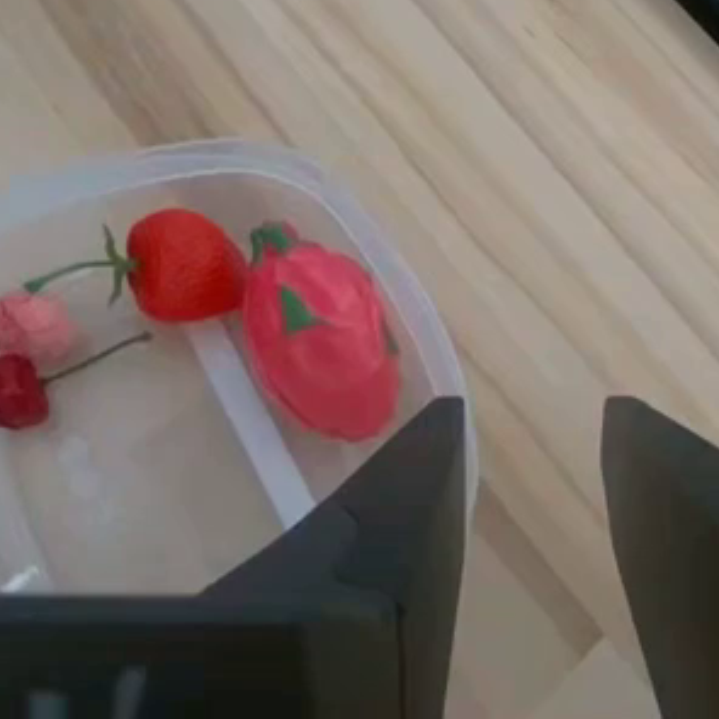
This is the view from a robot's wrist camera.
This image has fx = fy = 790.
* **estimated width of the large red fruit @ (316, 331) (mm):** 44
* **point-to-point distance the large red fruit @ (316, 331)–the large red strawberry @ (180, 261) (mm):** 54
* **length of the large red fruit @ (316, 331) (mm):** 76
